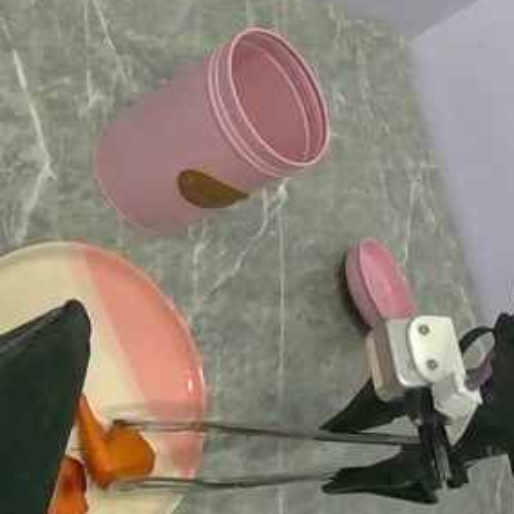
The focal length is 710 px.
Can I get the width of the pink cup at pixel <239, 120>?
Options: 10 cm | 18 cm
10 cm

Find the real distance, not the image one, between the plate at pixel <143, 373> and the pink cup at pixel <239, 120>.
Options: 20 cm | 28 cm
20 cm

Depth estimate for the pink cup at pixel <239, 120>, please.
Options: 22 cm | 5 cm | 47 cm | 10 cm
47 cm

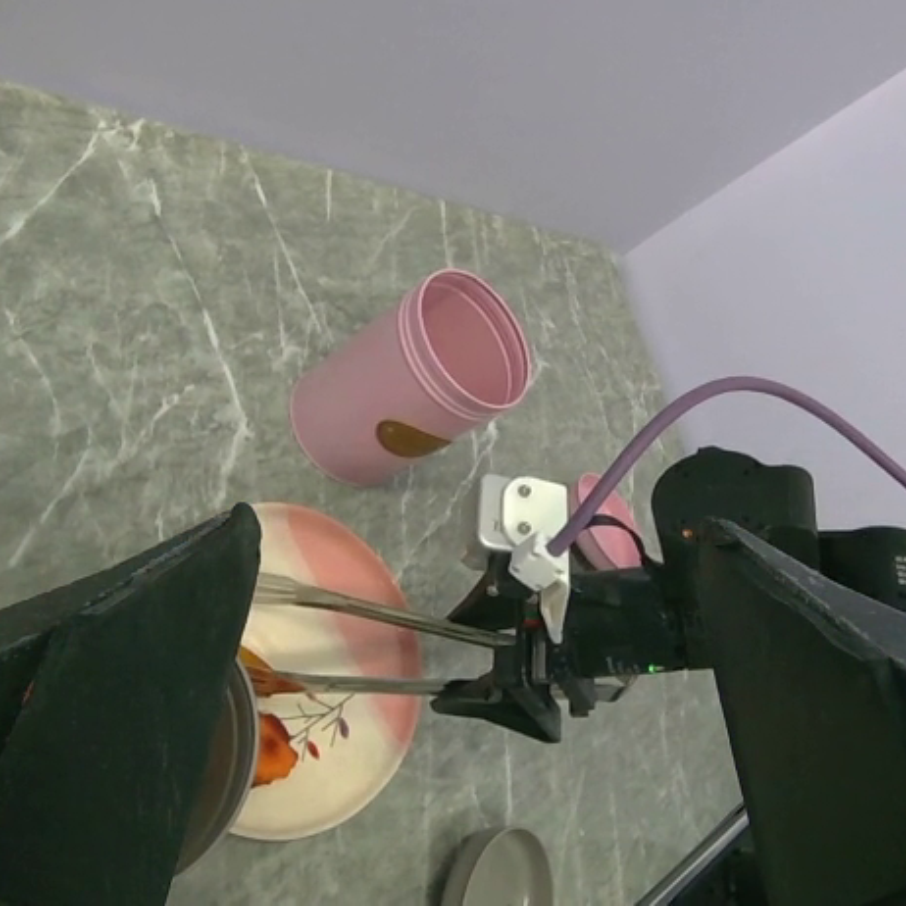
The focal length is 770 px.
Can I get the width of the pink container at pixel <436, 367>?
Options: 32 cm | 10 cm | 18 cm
10 cm

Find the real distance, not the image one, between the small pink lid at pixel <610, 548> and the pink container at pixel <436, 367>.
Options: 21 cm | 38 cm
38 cm

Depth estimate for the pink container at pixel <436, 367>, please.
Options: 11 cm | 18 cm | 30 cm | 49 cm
49 cm

